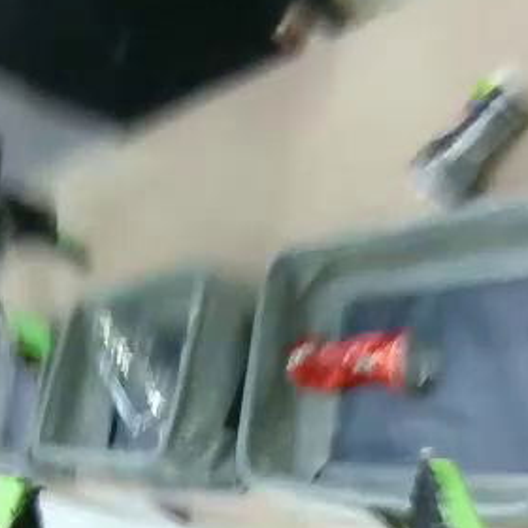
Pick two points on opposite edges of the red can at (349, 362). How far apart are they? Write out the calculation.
Physical span ~ 12.8 cm
Edge pixels: (287, 364), (430, 360)
Span in the image = sqrt((430 - 287)**2 + (364 - 360)**2) = 143 px
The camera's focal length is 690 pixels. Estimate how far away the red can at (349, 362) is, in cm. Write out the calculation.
Distance = focal length * physical span / span in the image = 690 * 12.8 / 143 = 61.8 cm
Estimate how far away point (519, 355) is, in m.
0.503
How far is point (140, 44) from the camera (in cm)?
110.9
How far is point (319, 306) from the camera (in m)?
0.665
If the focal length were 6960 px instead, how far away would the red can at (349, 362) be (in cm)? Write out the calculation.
Distance = focal length * physical span / span in the image = 6960 * 12.8 / 143 = 623.0 cm
